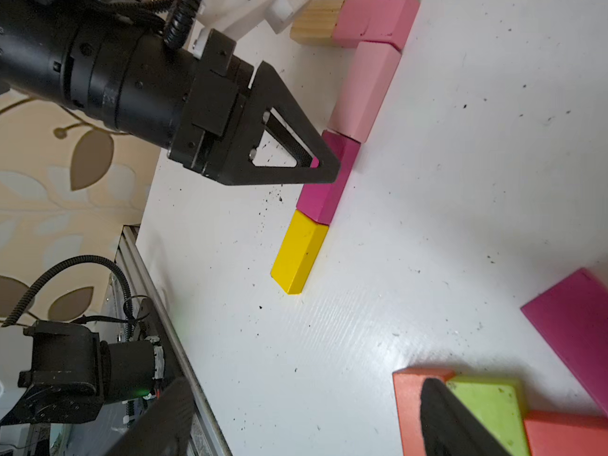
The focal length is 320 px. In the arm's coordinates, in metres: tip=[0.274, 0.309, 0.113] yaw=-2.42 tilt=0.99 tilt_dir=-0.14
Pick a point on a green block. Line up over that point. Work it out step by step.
Green block: pixel (493, 412)
Where the gripper would land: (444, 356)
Gap right in the picture ≈ 0.024 m
Gap up in the picture ≈ -0.016 m
Picture right, in the arm's axes = (cos(yaw), sin(yaw)) = (cos(-2.42), sin(-2.42)) = (-0.751, -0.661)
Picture up, in the arm's axes = (-sin(yaw), cos(yaw)) = (0.661, -0.751)
Move = gap right × picture right + gap up × picture up = 0.024 × (-0.751, -0.661) + (-0.016) × (0.661, -0.751) = (-0.029, -0.004) m
Target = tip + move = (0.274, 0.309) + (-0.029, -0.004) = (0.245, 0.305) m
Length of the move = √((-0.029)² + (-0.004)²) = 0.029 m
Lined up already (within 0.02 m)? 0.029 ≥ 0.02, so no
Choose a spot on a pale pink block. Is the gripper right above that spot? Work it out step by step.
Pale pink block: pixel (366, 89)
Where the gripper would land: (444, 356)
Gap right in the picture ≈ -0.032 m
Gap up in the picture ≈ 0.156 m
Picture right, in the arm's axes = (cos(yaw), sin(yaw)) = (cos(-2.42), sin(-2.42)) = (-0.751, -0.661)
Picture up, in the arm's axes = (-sin(yaw), cos(yaw)) = (0.661, -0.751)
Move = gap right × picture right + gap up × picture up = -0.032 × (-0.751, -0.661) + 0.156 × (0.661, -0.751) = (0.127, -0.096) m
Target = tip + move = (0.274, 0.309) + (0.127, -0.096) = (0.401, 0.213) m
Length of the move = √(0.127² + (-0.096)²) = 0.159 m
Lined up (within 0.02 m)? 0.159 ≥ 0.02, so no
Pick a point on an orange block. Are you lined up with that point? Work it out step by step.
Orange block: pixel (406, 422)
Where the gripper would land: (444, 356)
Gap right in the picture ≈ -0.017 m
Gap up in the picture ≈ -0.029 m
Picture right, in the arm's axes = (cos(yaw), sin(yaw)) = (cos(-2.42), sin(-2.42)) = (-0.751, -0.661)
Picture up, in the arm's axes = (-sin(yaw), cos(yaw)) = (0.661, -0.751)
Move = gap right × picture right + gap up × picture up = -0.017 × (-0.751, -0.661) + (-0.029) × (0.661, -0.751) = (-0.006, 0.033) m
Target = tip + move = (0.274, 0.309) + (-0.006, 0.033) = (0.268, 0.342) m
Length of the move = √((-0.006)² + 0.033²) = 0.034 m
Lined up (within 0.02 m)? 0.034 ≥ 0.02, so no
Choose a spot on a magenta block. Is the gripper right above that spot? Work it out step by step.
Magenta block: pixel (326, 187)
Where the gripper would land: (444, 356)
Gap right in the picture ≈ -0.069 m
Gap up in the picture ≈ 0.100 m
Picture right, in the arm's axes = (cos(yaw), sin(yaw)) = (cos(-2.42), sin(-2.42)) = (-0.751, -0.661)
Picture up, in the arm's axes = (-sin(yaw), cos(yaw)) = (0.661, -0.751)
Move = gap right × picture right + gap up × picture up = -0.069 × (-0.751, -0.661) + 0.100 × (0.661, -0.751) = (0.118, -0.029) m
Target = tip + move = (0.274, 0.309) + (0.118, -0.029) = (0.392, 0.280) m
Length of the move = √(0.118² + (-0.029)²) = 0.122 m
Lined up (within 0.02 m)? 0.122 ≥ 0.02, so no
